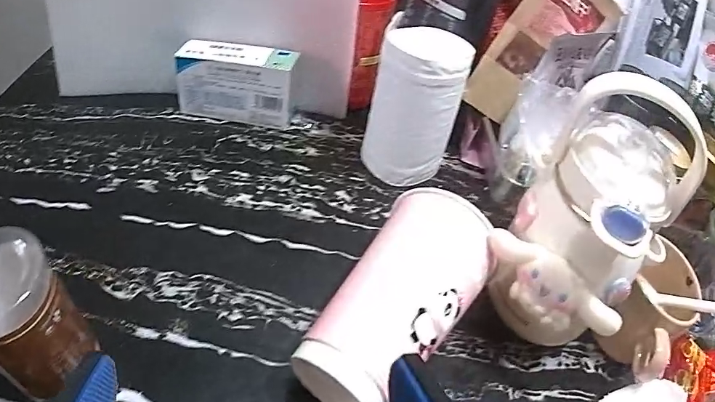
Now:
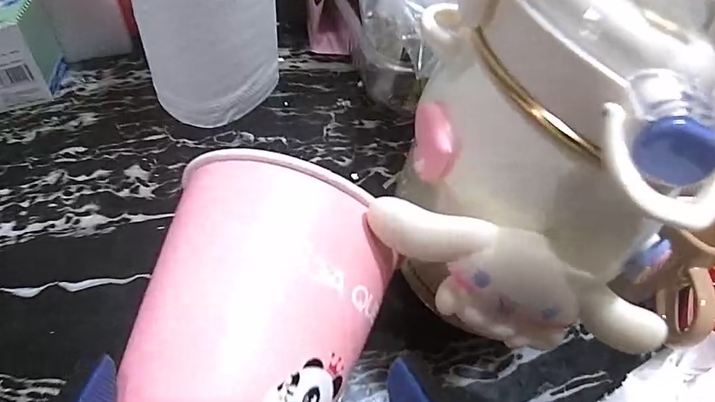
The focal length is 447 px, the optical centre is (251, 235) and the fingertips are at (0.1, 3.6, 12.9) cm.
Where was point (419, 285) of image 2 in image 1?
[497, 294]
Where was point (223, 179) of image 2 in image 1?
[422, 202]
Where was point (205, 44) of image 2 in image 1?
[410, 134]
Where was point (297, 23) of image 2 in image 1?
[455, 138]
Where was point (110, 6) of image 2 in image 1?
[344, 83]
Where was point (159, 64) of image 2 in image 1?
[374, 135]
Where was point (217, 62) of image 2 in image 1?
[413, 147]
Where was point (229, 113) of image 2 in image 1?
[407, 180]
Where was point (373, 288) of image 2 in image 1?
[482, 273]
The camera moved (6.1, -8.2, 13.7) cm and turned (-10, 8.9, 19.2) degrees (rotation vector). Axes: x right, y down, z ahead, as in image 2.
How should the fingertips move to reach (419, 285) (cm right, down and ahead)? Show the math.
In image 1: (497, 294)
Lens distortion: significant, but it mostly cancels in the depth
Corrected for the turn = (497, 294) rotated by (10, -8.9, -19.2) degrees = (408, 148)
Disparity in y = 148 - 285 = -137 px
Pixels from centre = 148 - 235 = -87 px
Depth = (focal length * move down - pixels from centre * move ahead) / disparity = (447 * (-8.2) - (-87) * 13.7) / (-137) = (-3665.4 - (-1191.9)) / (-137) = -2473.5 / (-137) = 18.1 cm
Right of the camera: about 7.2 cm
Down from the camera: about 2.1 cm
Offset = (right, down, depth) - fingertips = (7.2, 2.1, 18.1) - (0.1, 3.6, 12.9) = (7.1, -1.5, 5.2) cm
Is that point where the fingertips would close? no
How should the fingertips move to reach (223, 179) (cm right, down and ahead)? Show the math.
In image 1: (422, 202)
Lens distortion: too large to triangulate
Estimated depth: about 13.8 cm
Right of the camera = (x - centre x) * depth / focal length = (223 - 251) * 13.8 / 447 = -0.9 cm
Down from the camera = (y - centre y) * depth / focal length = (179 - 235) * 13.8 / 447 = -1.7 cm
Offset = (right, down, depth) - fingertips = (-0.9, -1.7, 13.8) - (0.1, 3.6, 12.9) = (-1.0, -5.3, 0.9) cm
Is that point where the fingertips would close? no
